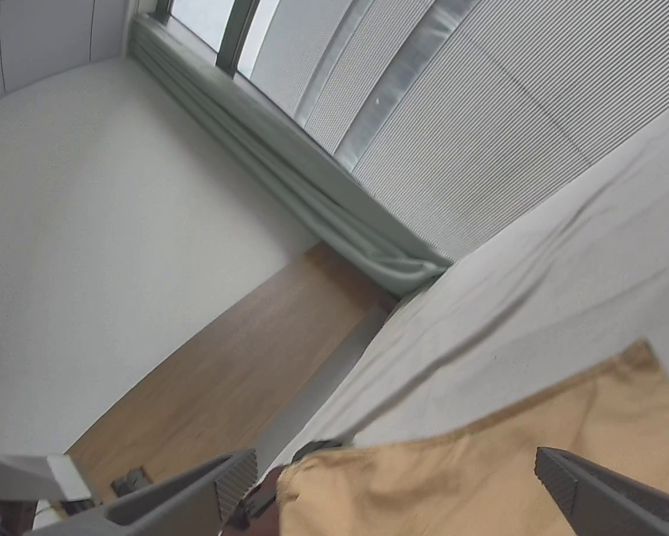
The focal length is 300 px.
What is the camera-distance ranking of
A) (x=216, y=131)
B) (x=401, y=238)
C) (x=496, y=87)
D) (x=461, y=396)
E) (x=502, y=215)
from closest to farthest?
(x=461, y=396) < (x=496, y=87) < (x=502, y=215) < (x=401, y=238) < (x=216, y=131)

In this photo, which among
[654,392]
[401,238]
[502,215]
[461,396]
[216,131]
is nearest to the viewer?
[654,392]

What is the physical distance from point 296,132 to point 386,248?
0.63 meters

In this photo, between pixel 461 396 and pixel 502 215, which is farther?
pixel 502 215

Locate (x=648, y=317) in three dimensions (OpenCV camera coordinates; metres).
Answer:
(0.272, 0.037, 0.172)

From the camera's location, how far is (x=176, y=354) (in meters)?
0.95

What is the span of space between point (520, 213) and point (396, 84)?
675mm

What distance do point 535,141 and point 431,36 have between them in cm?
52.2

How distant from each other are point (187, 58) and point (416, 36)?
119.4cm

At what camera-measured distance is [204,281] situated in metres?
1.15

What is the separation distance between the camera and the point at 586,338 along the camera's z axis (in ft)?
0.75

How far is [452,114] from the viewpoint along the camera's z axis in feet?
3.21

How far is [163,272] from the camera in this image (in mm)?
1111

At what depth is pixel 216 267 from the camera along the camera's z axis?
1.20m

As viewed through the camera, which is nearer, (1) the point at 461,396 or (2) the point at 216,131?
(1) the point at 461,396

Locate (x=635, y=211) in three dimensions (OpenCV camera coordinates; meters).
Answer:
(0.428, -0.097, 0.302)

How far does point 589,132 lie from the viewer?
0.70 metres

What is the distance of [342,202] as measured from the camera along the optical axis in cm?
124.8

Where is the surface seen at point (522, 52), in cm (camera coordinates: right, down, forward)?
(55.8, -71.3, 73.5)

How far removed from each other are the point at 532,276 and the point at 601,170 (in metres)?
0.42

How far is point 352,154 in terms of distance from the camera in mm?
1311

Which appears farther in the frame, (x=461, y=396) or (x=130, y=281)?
(x=130, y=281)

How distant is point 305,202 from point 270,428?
0.91 m
